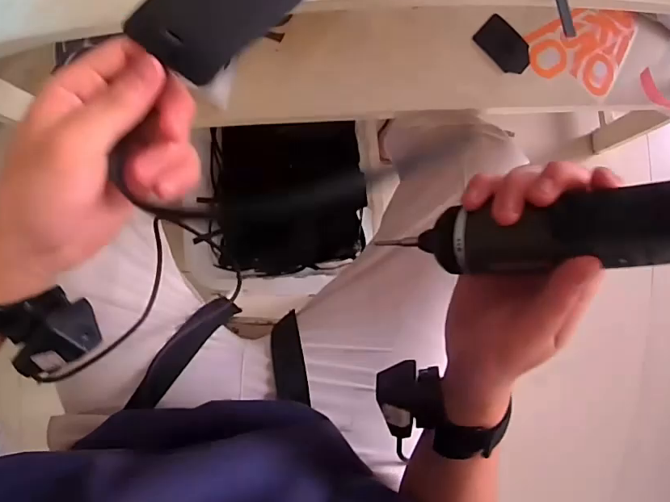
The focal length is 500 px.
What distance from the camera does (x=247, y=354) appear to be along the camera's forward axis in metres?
0.50

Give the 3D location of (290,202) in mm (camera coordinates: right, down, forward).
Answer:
(-80, -87, 887)

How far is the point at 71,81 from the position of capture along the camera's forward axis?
0.20m

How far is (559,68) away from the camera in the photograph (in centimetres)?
64.4

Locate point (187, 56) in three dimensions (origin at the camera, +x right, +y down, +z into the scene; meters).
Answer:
(-0.065, -0.088, 0.206)

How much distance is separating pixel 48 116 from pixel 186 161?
7.1cm

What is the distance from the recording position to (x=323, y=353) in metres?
0.49

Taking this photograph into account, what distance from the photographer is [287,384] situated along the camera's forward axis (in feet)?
1.57

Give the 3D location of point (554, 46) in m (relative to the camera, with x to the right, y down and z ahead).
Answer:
(0.346, -0.265, 0.640)

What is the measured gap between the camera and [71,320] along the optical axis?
0.24 meters

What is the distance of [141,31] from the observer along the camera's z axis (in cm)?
20.7

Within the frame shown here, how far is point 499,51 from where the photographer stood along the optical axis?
0.64m

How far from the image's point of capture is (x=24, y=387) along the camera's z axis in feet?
3.48
